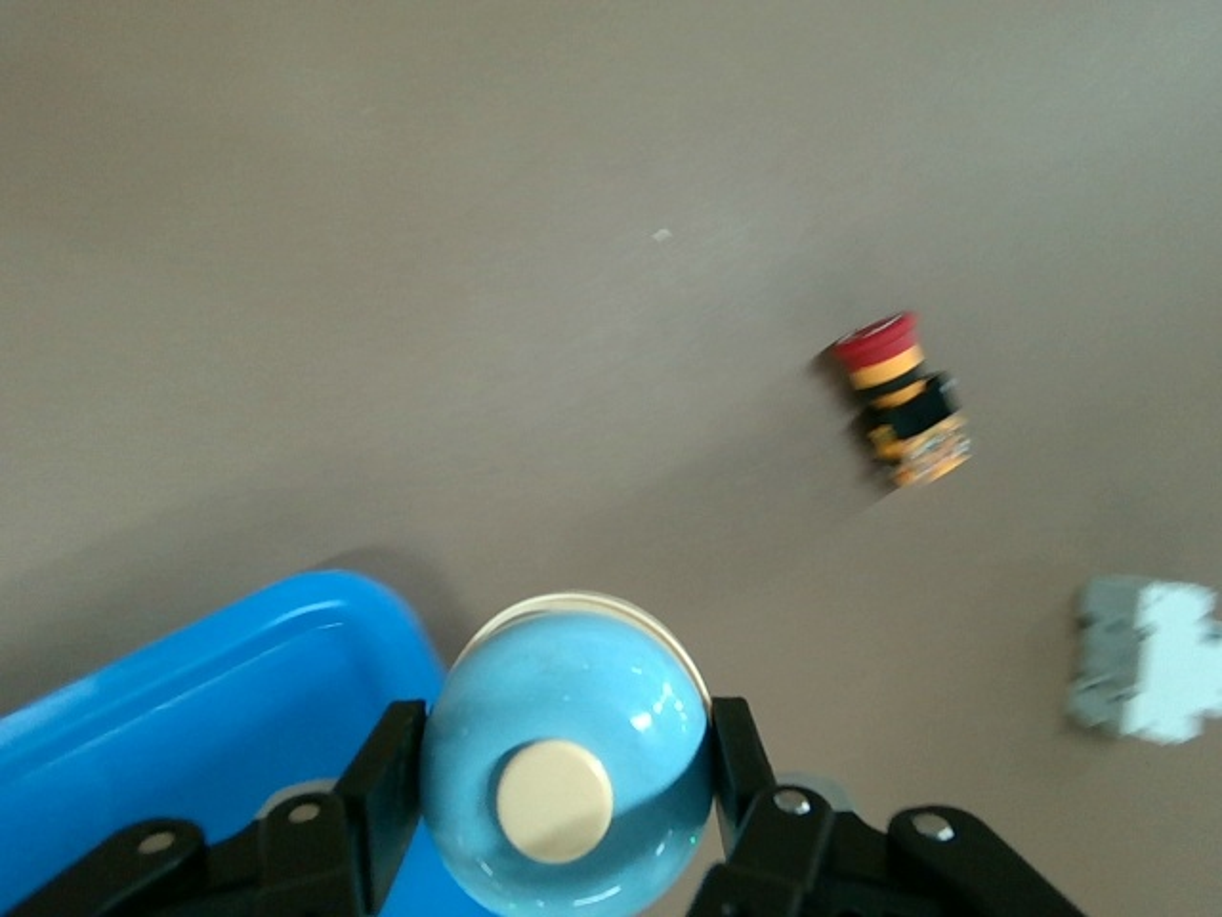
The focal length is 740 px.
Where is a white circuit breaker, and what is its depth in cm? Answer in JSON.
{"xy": [1148, 682], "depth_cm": 36.8}
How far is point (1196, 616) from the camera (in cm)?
37.7
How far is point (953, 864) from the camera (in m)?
0.096
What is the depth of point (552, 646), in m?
0.144
